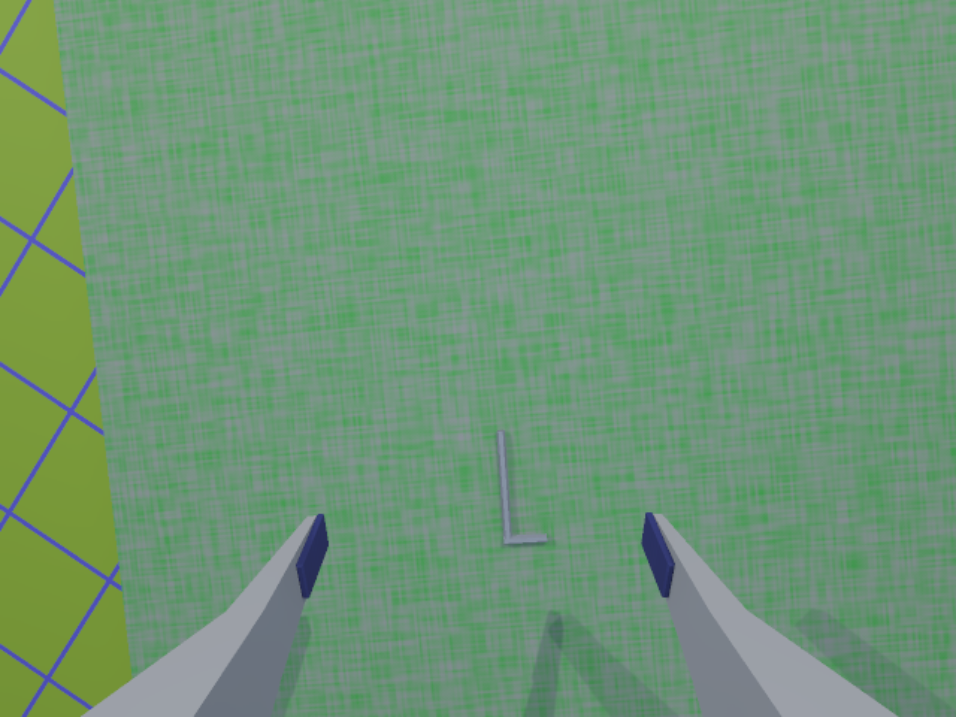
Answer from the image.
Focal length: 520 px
1. Lateral offset, tool tip to point (880,59)? (in centimeters) Number only. Count right as positive.
13.4
2. Which direction and how far sideways to align the fingertips with point (413,671)? (in centimeters) Number only. Use signs: + is right.
-2.6
3. How far left or right of the fingertips is the hex key? (in centimeters) Number only. Positive means right.
0.8
4. Up or down, in the image from the gripper's camera, to point the fingers at point (880,59)?
up
5. Tell me the gap between the fingertips and point (54,480). (in centimeters) Number only.
17.3
